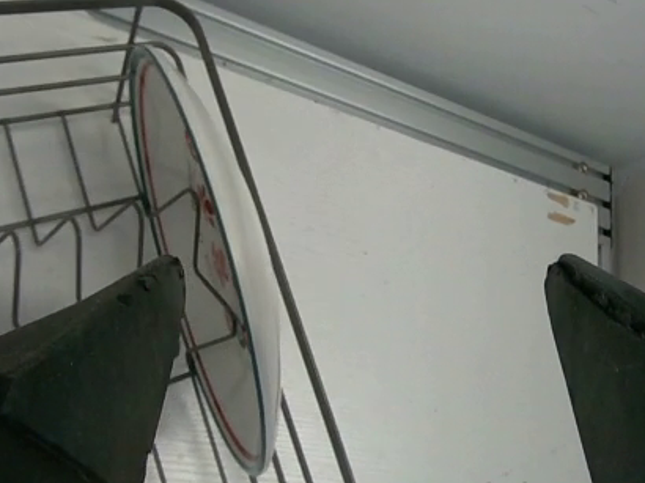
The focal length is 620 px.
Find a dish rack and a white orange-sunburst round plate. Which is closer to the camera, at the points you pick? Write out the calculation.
Dish rack: at (7, 210), depth ≈ 34.5 cm
White orange-sunburst round plate: at (230, 233), depth ≈ 20.2 cm
Compare the depths: 20.2 < 34.5
Answer: white orange-sunburst round plate
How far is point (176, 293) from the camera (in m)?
0.141
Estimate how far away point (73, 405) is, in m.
0.092
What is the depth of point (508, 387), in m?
0.473
